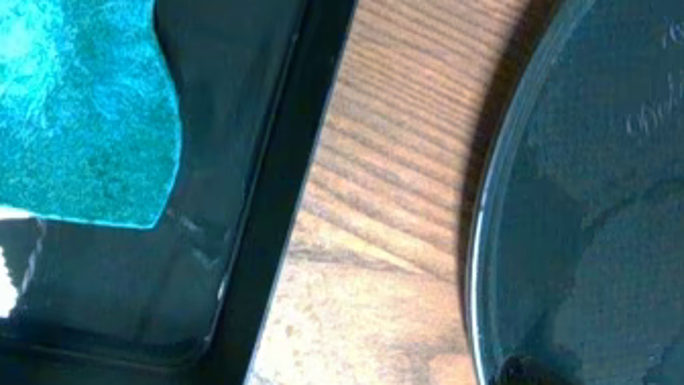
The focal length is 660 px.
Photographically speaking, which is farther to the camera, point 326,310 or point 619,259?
point 619,259

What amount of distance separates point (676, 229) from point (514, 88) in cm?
11.5

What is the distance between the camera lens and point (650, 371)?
0.336 m

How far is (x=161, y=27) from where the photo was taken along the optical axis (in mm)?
225

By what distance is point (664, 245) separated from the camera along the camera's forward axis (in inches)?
12.60

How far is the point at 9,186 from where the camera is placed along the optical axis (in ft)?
0.645

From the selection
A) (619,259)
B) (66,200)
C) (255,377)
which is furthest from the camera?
(619,259)

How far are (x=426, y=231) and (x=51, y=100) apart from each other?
0.525 feet

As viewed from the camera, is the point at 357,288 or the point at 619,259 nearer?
the point at 357,288

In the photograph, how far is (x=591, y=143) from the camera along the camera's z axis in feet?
0.965

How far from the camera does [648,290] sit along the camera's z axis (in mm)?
323

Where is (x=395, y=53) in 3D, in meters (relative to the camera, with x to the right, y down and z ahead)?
(0.020, -0.054, 0.262)

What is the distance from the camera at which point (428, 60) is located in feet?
0.875

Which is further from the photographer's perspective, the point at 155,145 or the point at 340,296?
the point at 340,296

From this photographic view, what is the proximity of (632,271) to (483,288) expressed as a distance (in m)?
0.077

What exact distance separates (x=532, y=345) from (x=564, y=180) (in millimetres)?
74

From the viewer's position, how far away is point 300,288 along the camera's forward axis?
27.4 centimetres

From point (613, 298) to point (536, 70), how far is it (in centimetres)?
11.6

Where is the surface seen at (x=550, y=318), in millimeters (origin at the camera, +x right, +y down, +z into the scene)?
(88, 54, 310)

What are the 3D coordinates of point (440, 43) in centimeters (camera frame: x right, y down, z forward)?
(3.7, -5.9, 26.7)

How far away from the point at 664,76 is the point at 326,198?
0.151m

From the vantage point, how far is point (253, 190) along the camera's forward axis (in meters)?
0.251

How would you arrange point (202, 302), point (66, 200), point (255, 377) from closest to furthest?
1. point (66, 200)
2. point (202, 302)
3. point (255, 377)
